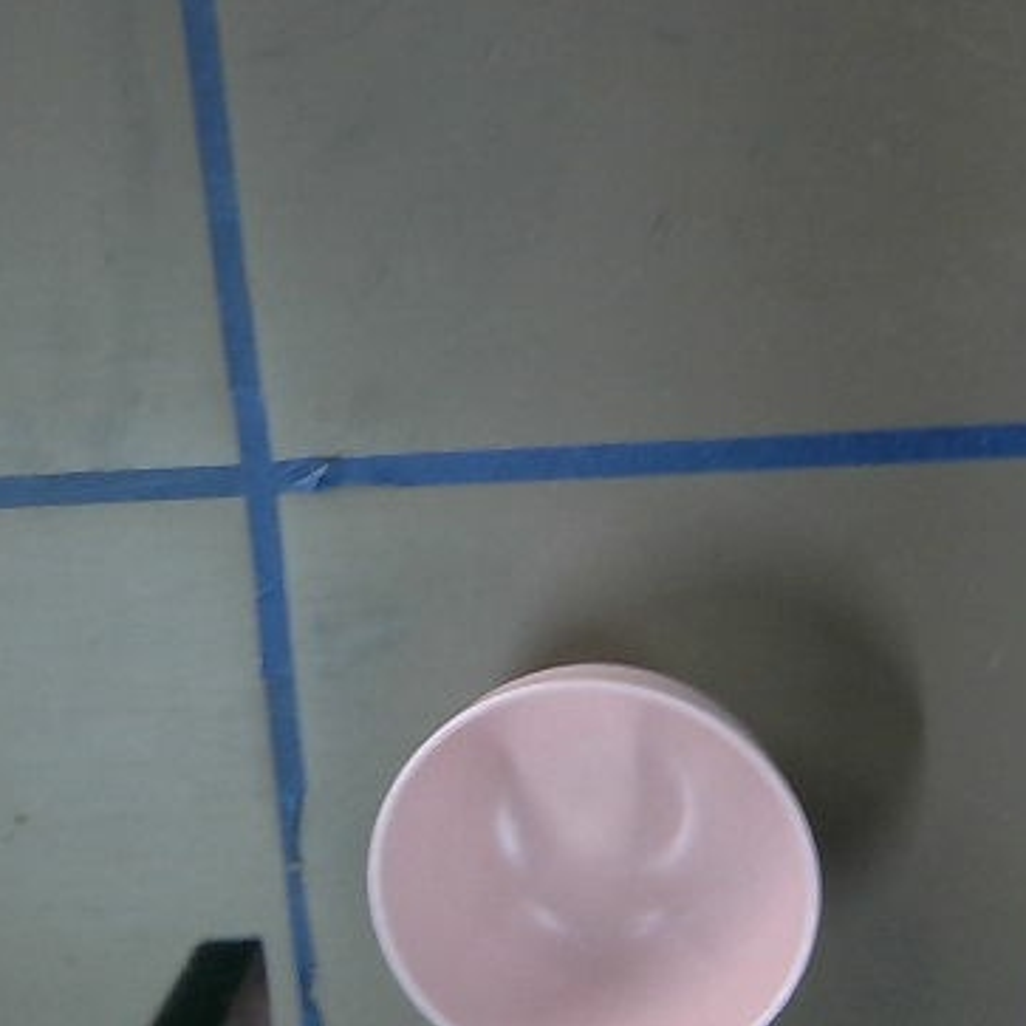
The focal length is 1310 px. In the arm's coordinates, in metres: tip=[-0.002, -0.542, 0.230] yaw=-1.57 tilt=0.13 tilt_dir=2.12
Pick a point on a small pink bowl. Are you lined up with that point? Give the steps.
Small pink bowl: pixel (597, 874)
Spot straight below the gripper: (697, 556)
Error right in the image: about -0.031 m
Error up in the image: about -0.099 m
Image right, in the arm's axes = (cos(yaw), sin(yaw)) = (cos(-1.57), sin(-1.57)) = (0.001, -1.000)
Image up, in the arm's axes = (-sin(yaw), cos(yaw)) = (1.000, 0.001)
Move = error right * image right + error up * image up = -0.031 * (0.001, -1.000) + (-0.099) * (1.000, 0.001) = (-0.099, 0.031) m
Goal = tip + move = (-0.002, -0.542) + (-0.099, 0.031) = (-0.101, -0.511) m
Distance to move = sqrt((-0.099)^2 + 0.031^2) = 0.104 m
Lined up (within 0.02 m)? 0.104 >= 0.02, so no
